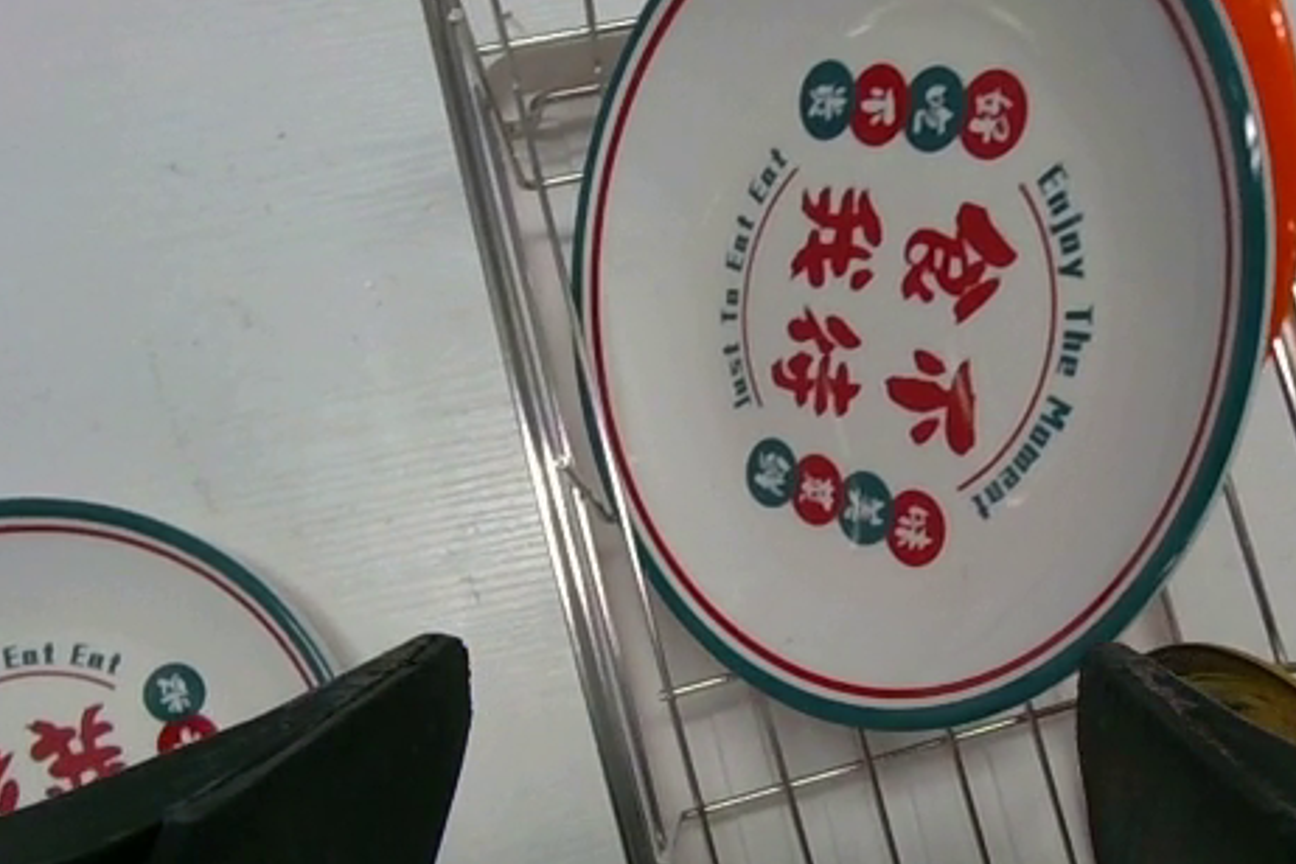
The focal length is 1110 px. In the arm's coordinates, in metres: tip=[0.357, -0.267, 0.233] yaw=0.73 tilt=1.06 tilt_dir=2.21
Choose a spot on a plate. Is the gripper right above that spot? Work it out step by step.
Plate: pixel (924, 251)
Going straight down, the gripper lands at: (698, 701)
Gap right in the image ≈ 0.043 m
Gap up in the image ≈ 0.099 m
Image right, in the arm's axes = (cos(yaw), sin(yaw)) = (cos(0.73), sin(0.73)) = (0.745, 0.667)
Image up, in the arm's axes = (-sin(yaw), cos(yaw)) = (-0.667, 0.745)
Move = gap right × image right + gap up × image up = 0.043 × (0.745, 0.667) + 0.099 × (-0.667, 0.745) = (-0.034, 0.102) m
Goal = tip + move = (0.357, -0.267) + (-0.034, 0.102) = (0.323, -0.165) m
Length of the move = √((-0.034)² + 0.102²) = 0.108 m
Lined up (within 0.02 m)? 0.108 ≥ 0.02, so no
